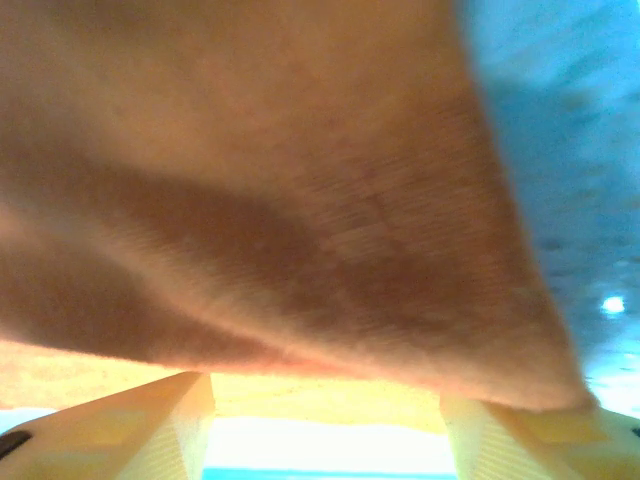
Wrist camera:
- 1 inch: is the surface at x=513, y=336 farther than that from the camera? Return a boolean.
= True
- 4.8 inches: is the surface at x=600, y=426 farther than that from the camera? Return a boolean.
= False
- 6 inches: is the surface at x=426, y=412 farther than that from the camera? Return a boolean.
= False
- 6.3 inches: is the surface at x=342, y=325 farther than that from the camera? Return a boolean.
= False
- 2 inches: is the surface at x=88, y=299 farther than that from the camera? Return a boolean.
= True
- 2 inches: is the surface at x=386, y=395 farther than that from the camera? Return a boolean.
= True
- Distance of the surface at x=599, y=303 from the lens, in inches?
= 2.4
